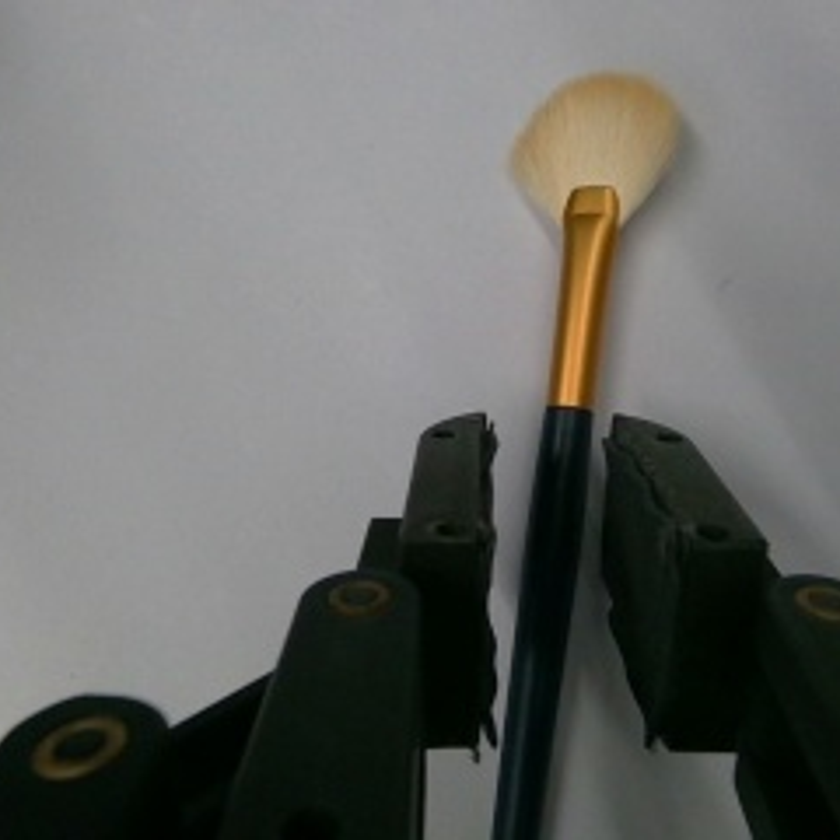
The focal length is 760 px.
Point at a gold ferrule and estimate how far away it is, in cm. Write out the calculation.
Location: (593, 218)
Edges: (575, 403), (594, 187)
Apparent size = √((594 − 575)² + (403 − 187)²) = 217 px
Real size ≈ 3.4 cm
Depth = focal length × real size ÷ apparent size = 760 × 3.4 ÷ 217 = 11.9 cm
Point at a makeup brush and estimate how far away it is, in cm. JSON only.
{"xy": [593, 148], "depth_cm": 11.8}
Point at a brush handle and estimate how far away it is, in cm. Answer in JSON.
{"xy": [558, 505], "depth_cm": 10.1}
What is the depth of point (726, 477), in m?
0.112
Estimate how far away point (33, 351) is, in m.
0.133
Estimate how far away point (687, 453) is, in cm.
8.5
